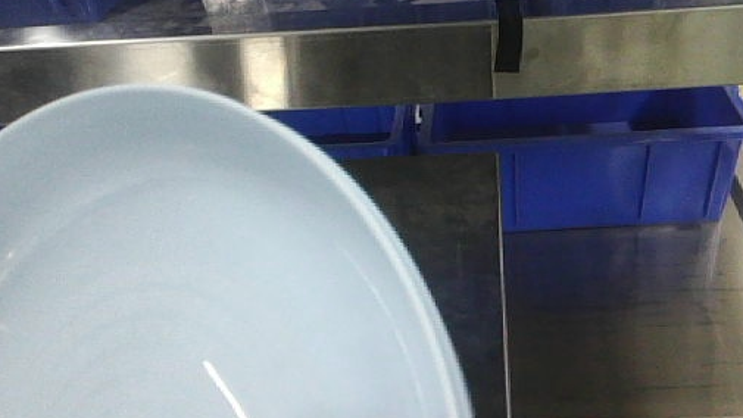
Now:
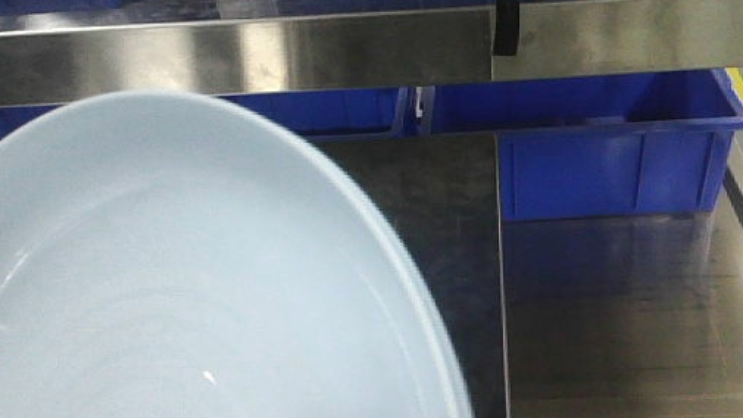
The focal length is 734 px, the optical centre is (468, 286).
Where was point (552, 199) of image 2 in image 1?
[555, 210]
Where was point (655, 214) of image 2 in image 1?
[660, 224]
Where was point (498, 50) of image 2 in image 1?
[499, 67]
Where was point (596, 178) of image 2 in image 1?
[600, 189]
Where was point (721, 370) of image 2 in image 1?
[730, 389]
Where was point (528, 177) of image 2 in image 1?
[531, 187]
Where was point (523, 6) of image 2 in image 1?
[526, 21]
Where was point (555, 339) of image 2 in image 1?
[558, 356]
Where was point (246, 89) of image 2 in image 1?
hidden
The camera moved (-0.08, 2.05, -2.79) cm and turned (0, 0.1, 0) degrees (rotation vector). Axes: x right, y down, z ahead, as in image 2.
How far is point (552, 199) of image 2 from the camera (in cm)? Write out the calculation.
Same point in image 1: (555, 210)
Lens distortion: small
Corrected for the turn = (555, 210) rotated by (0, -0.1, 0) degrees = (554, 210)
Disparity in y = 210 − 199 = 11 px
Pixels from centre = 210 − 286 = -76 px
Depth = (focal length × move down − pixels from centre × move ahead) ÷ disparity = (734 × 2.05 − (-76) × (-2.79)) ÷ 11 = (1504.7 − 212.04) ÷ 11 = 1292.66 ÷ 11 = 117.5 cm
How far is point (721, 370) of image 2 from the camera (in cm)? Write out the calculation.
Same point in image 1: (730, 389)
Lens distortion: small
Corrected for the turn = (730, 389) rotated by (0, -0.1, 0) degrees = (729, 389)
Disparity in y = 389 − 370 = 19 px
Pixels from centre = 389 − 286 = 103 px
Depth = (focal length × move down − pixels from centre × move ahead) ÷ disparity = (734 × 2.05 − 103 × (-2.79)) ÷ 19 = (1504.7 − (-287.37)) ÷ 19 = 1792.07 ÷ 19 = 94.3 cm
